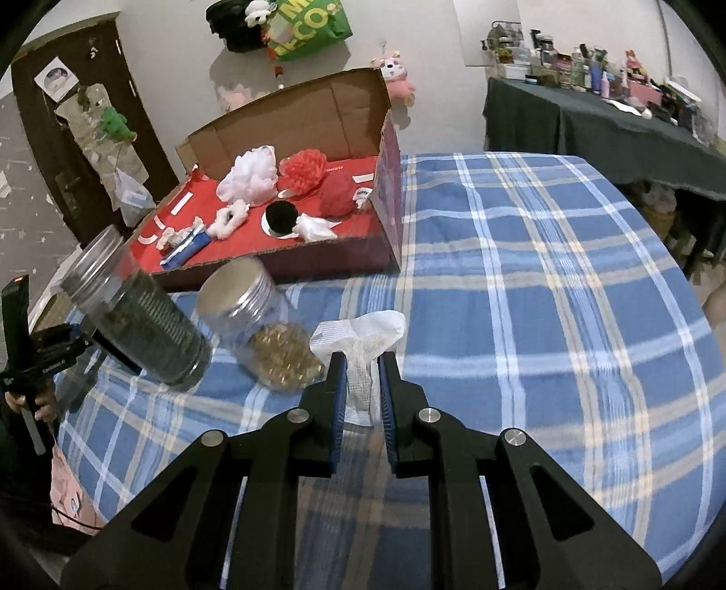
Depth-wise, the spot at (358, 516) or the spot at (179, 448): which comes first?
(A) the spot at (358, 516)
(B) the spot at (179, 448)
A
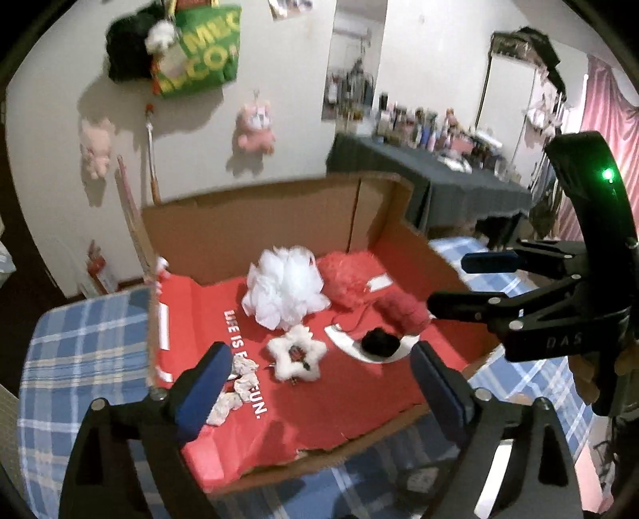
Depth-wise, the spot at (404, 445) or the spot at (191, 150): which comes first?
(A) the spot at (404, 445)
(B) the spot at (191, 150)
A
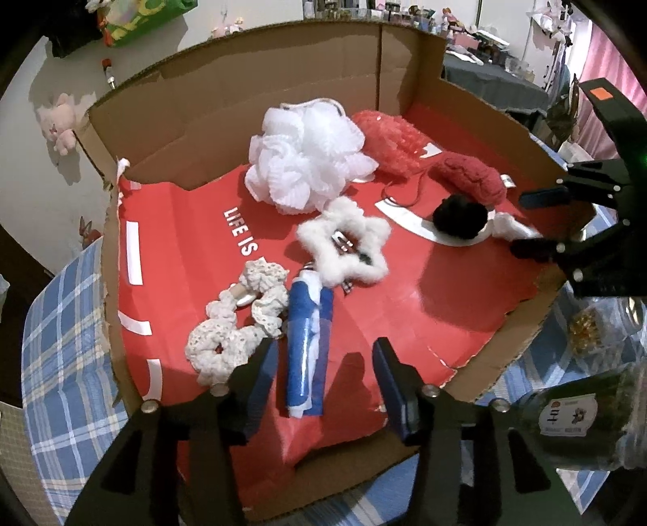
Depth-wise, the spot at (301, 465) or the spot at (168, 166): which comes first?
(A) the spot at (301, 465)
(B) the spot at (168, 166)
A
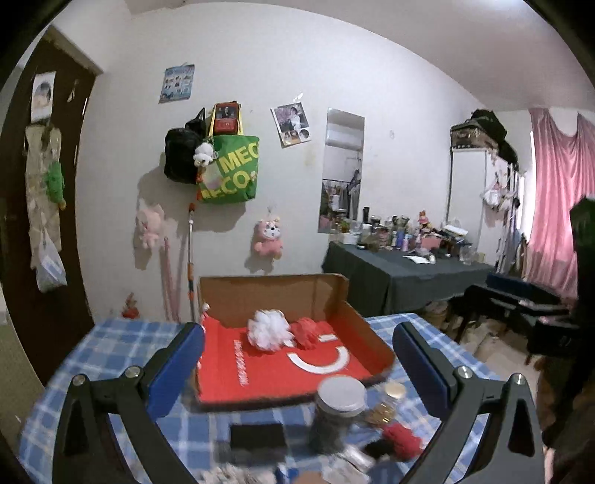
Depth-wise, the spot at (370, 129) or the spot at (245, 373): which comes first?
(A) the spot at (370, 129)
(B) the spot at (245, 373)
B
